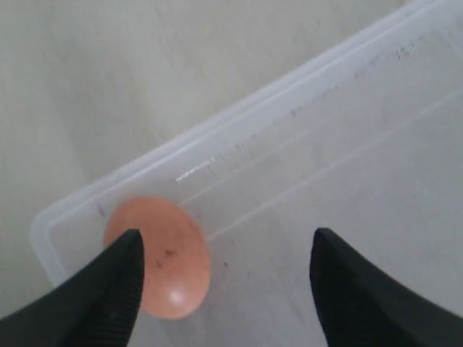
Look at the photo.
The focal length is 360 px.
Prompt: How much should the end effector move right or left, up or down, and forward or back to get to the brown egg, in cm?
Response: left by 2.0 centimetres; down by 1.6 centimetres; forward by 1.8 centimetres

